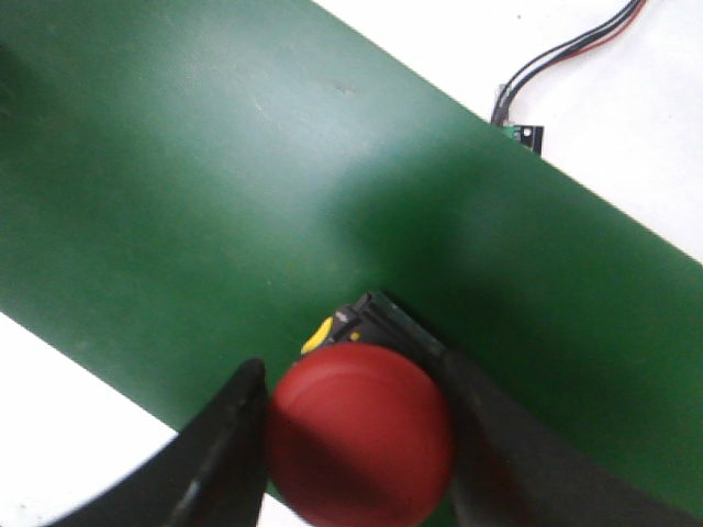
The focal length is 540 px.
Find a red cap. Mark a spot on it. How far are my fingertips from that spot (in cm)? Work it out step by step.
Where the fingertips would meet: at (362, 399), depth ≈ 11.7 cm
Red cap: at (359, 433), depth ≈ 9.6 cm
Ahead = object depth - fingertip depth = 9.6 - 11.7 = -2.1 cm
Right of the fingertips ≈ -0.1 cm
Down from the fingertips ≈ 0.0 cm
Straight-line distance = √(ahead² + right² + down²) = √((-2.1)² + (-0.1)² + 0.0²) = 2.1 cm
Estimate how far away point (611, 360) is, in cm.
17.8
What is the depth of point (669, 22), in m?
0.230
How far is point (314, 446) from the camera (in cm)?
9.6
